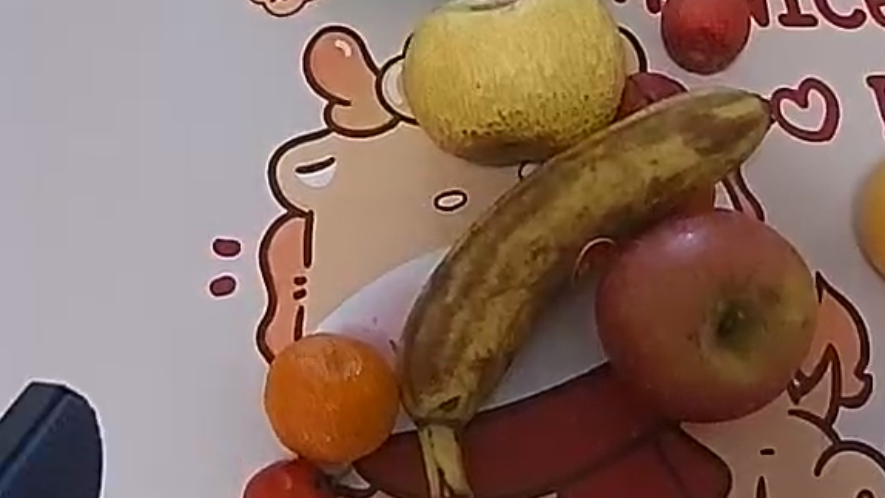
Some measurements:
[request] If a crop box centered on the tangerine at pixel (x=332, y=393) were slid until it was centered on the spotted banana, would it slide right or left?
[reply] right
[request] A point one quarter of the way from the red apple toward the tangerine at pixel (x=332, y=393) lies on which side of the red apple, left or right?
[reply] left
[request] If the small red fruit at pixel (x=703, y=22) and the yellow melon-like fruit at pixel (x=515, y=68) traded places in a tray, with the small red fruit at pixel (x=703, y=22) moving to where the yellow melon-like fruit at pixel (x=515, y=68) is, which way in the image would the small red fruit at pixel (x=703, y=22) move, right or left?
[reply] left
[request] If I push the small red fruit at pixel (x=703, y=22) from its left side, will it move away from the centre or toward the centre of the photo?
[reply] away from the centre
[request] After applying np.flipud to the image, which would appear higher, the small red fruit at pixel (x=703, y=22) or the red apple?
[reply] the red apple
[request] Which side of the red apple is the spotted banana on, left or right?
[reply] left
